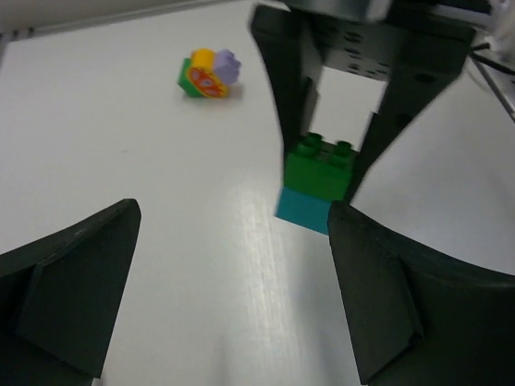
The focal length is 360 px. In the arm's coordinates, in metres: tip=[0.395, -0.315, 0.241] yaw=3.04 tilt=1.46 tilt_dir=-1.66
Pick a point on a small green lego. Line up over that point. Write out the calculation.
Small green lego: pixel (318, 168)
Going straight down, the gripper lands at: (271, 318)
Gap right in the picture ≈ 0.040 m
Gap up in the picture ≈ 0.033 m
Picture right, in the arm's axes = (cos(yaw), sin(yaw)) = (cos(3.04), sin(3.04)) = (-0.995, 0.101)
Picture up, in the arm's axes = (-sin(yaw), cos(yaw)) = (-0.101, -0.995)
Move = gap right × picture right + gap up × picture up = 0.040 × (-0.995, 0.101) + 0.033 × (-0.101, -0.995) = (-0.043, -0.029) m
New position = tip + move = (0.395, -0.315) + (-0.043, -0.029) = (0.352, -0.344) m
Distance to move = √((-0.043)² + (-0.029)²) = 0.052 m
Lined up before the move (within 0.02 m)? 0.052 ≥ 0.02, so no
